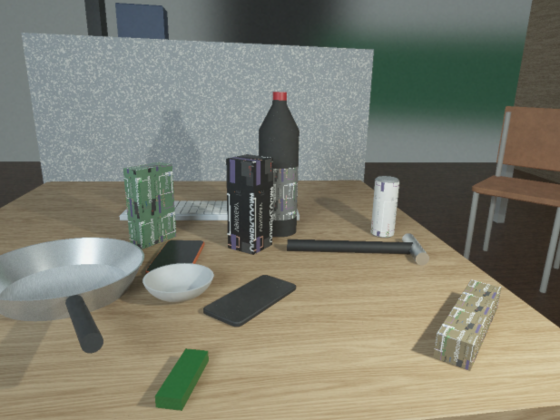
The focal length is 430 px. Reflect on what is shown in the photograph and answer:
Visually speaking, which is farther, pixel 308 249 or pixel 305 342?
pixel 308 249

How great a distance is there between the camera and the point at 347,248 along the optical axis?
0.855 m

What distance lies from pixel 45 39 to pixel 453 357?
54.37 inches

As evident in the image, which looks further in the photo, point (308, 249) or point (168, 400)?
point (308, 249)

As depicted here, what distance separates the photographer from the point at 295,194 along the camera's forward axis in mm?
947

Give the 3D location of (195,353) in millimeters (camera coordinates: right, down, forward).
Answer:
(-101, 173, 518)

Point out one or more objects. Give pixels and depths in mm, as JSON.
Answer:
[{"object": "box", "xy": [150, 203], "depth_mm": 868}, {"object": "phone", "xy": [249, 300], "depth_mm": 657}, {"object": "bowl", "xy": [178, 281], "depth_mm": 719}]

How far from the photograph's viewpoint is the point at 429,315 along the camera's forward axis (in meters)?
0.635

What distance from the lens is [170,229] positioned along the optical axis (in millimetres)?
926

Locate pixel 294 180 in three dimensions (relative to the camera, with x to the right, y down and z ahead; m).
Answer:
(0.032, -0.065, 0.932)

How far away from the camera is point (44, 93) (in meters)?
1.343

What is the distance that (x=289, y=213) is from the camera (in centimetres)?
94.3

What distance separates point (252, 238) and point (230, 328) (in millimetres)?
269

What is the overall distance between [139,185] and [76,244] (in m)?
0.154

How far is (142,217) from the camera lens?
33.81 inches

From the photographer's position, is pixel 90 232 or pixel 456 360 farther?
pixel 90 232

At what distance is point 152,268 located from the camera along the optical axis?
30.08 inches

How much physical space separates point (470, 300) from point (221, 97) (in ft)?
3.451
